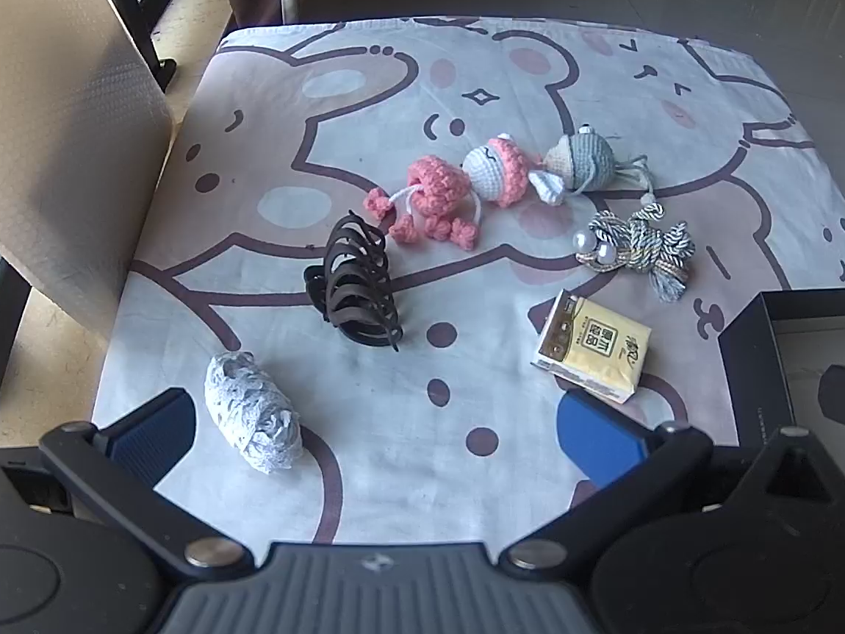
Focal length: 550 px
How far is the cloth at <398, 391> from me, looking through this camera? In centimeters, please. 35.4 centimetres
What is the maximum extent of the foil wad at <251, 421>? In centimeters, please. 8.4 centimetres
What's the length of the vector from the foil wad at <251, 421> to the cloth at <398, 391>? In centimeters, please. 10.0 centimetres
